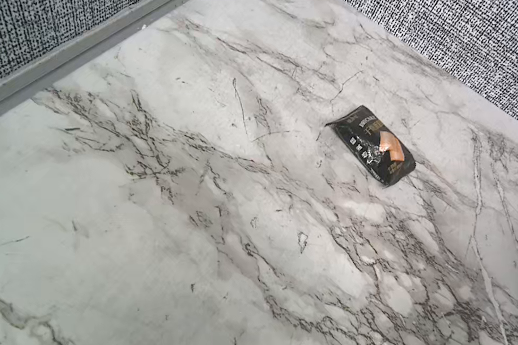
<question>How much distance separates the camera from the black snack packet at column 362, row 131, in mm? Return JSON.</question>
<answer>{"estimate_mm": 312}</answer>
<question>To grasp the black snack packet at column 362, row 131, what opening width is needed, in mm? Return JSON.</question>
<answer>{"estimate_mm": 36}</answer>
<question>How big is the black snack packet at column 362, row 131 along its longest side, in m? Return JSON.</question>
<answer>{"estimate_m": 0.070}</answer>
